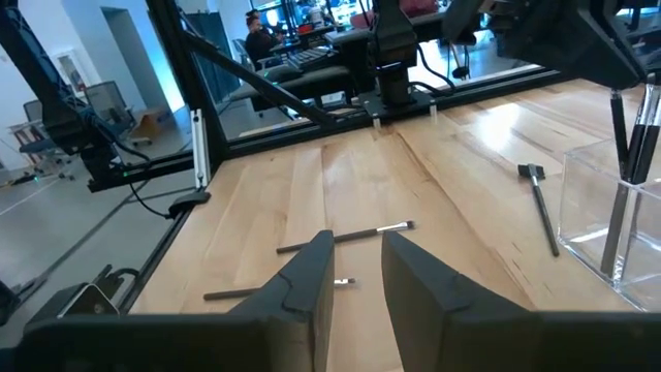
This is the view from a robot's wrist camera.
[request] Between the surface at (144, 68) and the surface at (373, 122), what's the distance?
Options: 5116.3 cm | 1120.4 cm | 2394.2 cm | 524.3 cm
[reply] 524.3 cm
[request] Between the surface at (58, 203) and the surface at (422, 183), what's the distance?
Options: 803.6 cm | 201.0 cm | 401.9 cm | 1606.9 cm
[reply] 401.9 cm
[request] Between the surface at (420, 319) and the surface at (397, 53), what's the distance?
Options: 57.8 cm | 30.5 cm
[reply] 57.8 cm
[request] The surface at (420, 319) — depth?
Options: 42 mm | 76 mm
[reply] 76 mm
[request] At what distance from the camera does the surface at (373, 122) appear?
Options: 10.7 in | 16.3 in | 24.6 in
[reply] 24.6 in
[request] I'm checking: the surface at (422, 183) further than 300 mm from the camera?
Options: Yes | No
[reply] Yes
